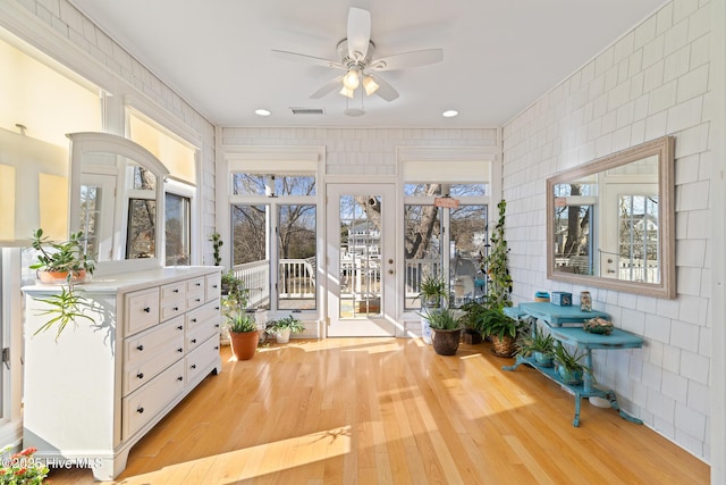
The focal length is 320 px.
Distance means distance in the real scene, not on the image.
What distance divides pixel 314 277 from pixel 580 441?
125 inches

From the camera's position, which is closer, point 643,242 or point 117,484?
point 117,484

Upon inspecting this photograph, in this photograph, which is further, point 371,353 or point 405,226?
point 405,226

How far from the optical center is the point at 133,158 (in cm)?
259

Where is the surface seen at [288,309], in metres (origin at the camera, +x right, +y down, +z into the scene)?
(-1.01, 0.91, 4.38)

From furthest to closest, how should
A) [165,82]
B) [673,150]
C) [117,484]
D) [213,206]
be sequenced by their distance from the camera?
[213,206], [165,82], [673,150], [117,484]

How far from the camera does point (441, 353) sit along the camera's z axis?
12.0ft

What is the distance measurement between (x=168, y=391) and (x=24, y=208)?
1.43 metres

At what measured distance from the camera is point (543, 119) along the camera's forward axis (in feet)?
11.2

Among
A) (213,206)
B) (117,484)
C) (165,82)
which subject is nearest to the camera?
(117,484)

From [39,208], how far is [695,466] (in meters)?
4.17

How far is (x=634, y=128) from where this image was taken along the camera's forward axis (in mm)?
2367

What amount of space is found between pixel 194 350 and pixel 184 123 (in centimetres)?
233

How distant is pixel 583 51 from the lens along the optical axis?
2.65m

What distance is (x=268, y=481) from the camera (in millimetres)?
1779

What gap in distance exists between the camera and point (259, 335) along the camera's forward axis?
3.84 meters

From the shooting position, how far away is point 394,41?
2502mm

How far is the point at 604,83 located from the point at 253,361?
4123 mm

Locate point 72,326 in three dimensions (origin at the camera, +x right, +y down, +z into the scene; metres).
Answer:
(-1.61, 0.47, 1.79)

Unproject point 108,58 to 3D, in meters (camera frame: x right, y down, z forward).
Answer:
(-1.91, -1.38, 2.43)

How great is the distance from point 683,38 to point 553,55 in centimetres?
84

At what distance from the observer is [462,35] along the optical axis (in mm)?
2461

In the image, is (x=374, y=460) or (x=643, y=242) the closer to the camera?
(x=374, y=460)
